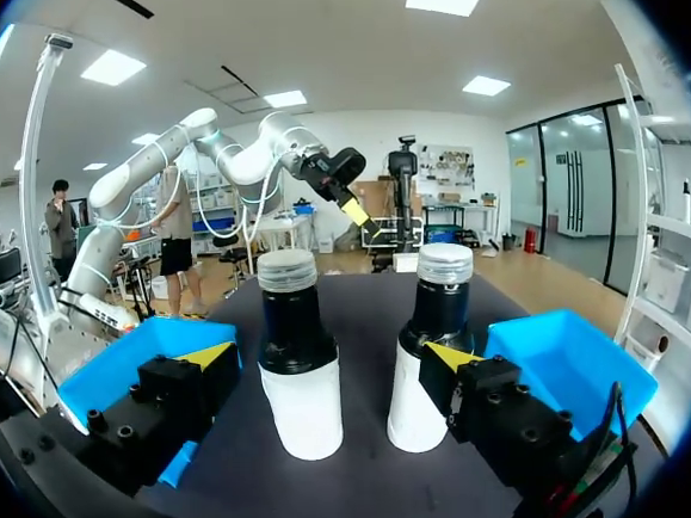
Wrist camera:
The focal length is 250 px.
Tell which is farther away: point column 271, row 229 or point column 443, row 147. It would be point column 443, row 147.
What depth does the camera see point column 282, row 221 at in centimetres? It's roughly 242 centimeters from the lens.
Estimate the distance between the camera and point column 366, row 204. Give it in centimetres. Around 408 centimeters.
Point column 331, row 60 or point column 499, row 130, farther from camera? Point column 499, row 130 is the more distant one.
